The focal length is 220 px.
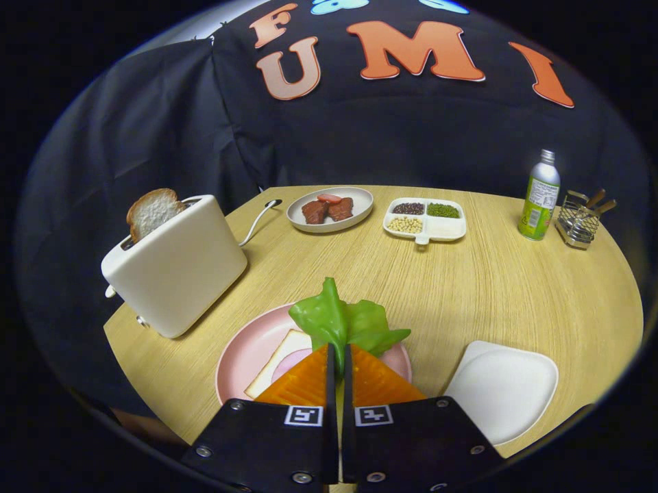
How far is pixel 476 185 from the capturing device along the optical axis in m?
0.548

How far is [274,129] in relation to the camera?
0.837 metres

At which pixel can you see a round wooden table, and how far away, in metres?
(478, 287), 0.252 metres

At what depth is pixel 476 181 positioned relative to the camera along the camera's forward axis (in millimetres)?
540

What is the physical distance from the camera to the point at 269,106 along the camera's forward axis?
75.1 cm

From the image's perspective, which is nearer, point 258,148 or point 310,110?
point 310,110

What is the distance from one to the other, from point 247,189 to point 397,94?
85.4 cm

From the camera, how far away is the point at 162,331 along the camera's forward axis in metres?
0.245

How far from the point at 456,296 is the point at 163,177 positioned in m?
1.098

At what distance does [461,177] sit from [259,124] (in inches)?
34.14

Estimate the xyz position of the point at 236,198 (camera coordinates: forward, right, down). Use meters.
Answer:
(1.048, -0.467, -0.282)

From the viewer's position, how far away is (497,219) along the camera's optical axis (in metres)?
0.376

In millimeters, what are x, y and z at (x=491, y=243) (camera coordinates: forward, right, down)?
(318, 282, -10)

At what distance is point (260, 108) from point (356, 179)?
0.584 meters

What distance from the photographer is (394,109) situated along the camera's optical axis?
53.4cm

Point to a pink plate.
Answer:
(246, 350)

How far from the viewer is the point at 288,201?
661 mm

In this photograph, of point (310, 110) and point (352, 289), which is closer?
point (352, 289)

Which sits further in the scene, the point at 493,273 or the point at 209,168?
the point at 209,168
